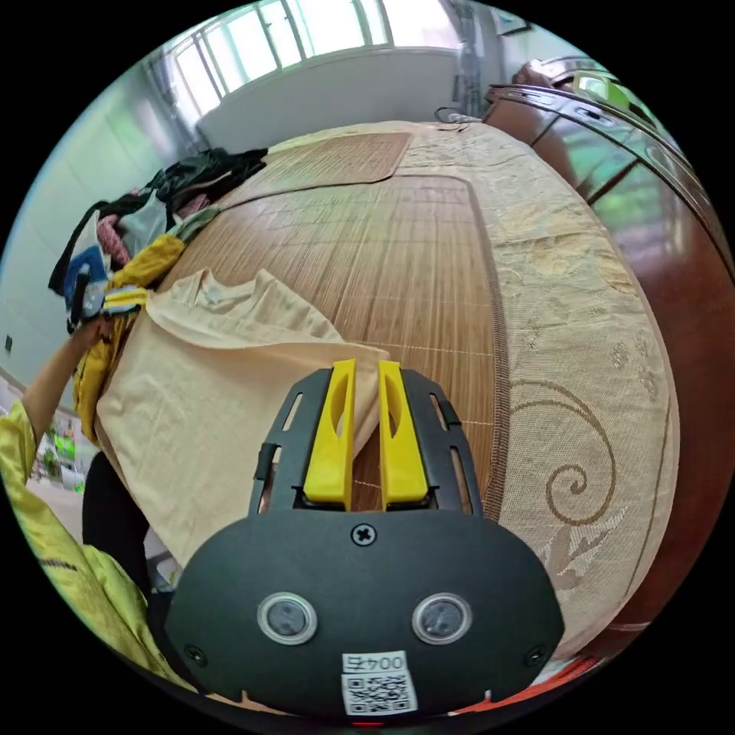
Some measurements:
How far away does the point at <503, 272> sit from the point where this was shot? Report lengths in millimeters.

259 mm

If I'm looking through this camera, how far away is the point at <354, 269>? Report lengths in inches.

12.3 in

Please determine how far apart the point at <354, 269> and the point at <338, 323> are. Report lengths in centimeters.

10.2 cm

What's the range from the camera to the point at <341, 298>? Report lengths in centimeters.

29.7 cm

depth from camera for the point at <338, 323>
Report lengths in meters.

0.281 m

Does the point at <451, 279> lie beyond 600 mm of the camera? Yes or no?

no

